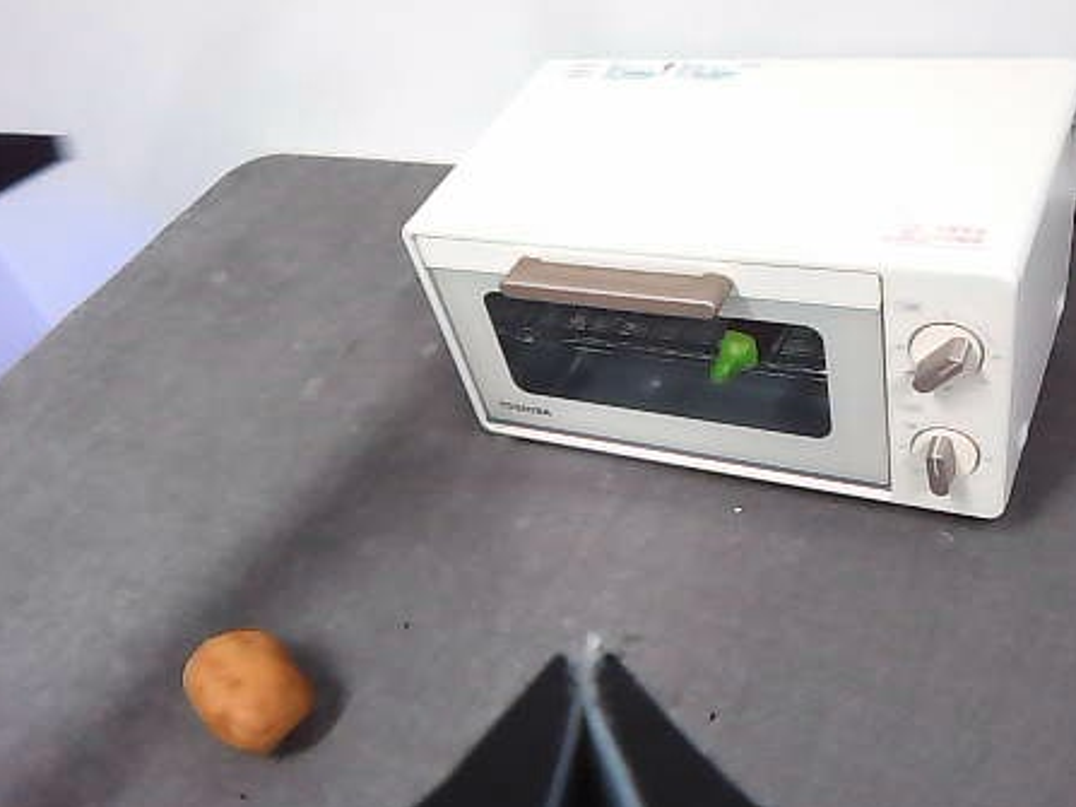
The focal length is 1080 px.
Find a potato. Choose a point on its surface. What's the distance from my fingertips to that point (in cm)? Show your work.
Where the fingertips would meet: pixel (596, 731), depth: about 12.3 cm
Potato: pixel (249, 692), depth: about 63.1 cm
Forward = object depth - fingertip depth = 63.1 - 12.3 = 50.8 cm
Right of the fingertips: about -19.7 cm
Down from the fingertips: about 9.9 cm
Total distance = sqrt(forward^2 + right^2 + down^2) = sqrt(50.8^2 + (-19.7)^2 + 9.9^2) = 55.4 cm
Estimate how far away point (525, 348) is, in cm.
70.6
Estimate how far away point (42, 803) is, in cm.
67.2
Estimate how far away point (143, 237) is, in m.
1.456
